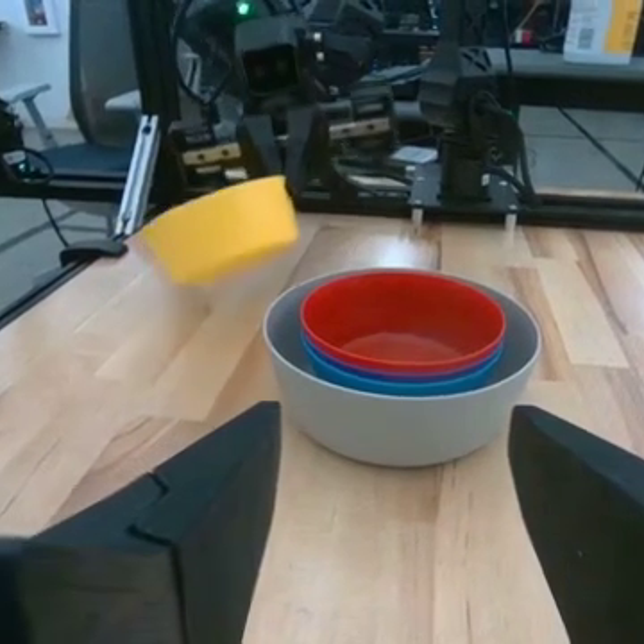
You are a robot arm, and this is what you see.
Carrying the yellow bowl @ <233, 226> to the blue bowl @ <471, 381> means a horizontal move to the right in the frame.
In this picture, the grey bowl @ <387, 430> is positioned, with respect to the yellow bowl @ <233, 226>, to the right.
Toward the red bowl @ <396, 321>, the blue bowl @ <471, 381> needs a camera-frame move of 1.3 in left, 1.3 in up and 3.4 in forward.
Sliding the blue bowl @ <471, 381> over to the yellow bowl @ <233, 226> would move it in the image in this vertical direction: up.
Vertical direction of the red bowl @ <396, 321> from the grey bowl @ <387, 430> in the frame: up
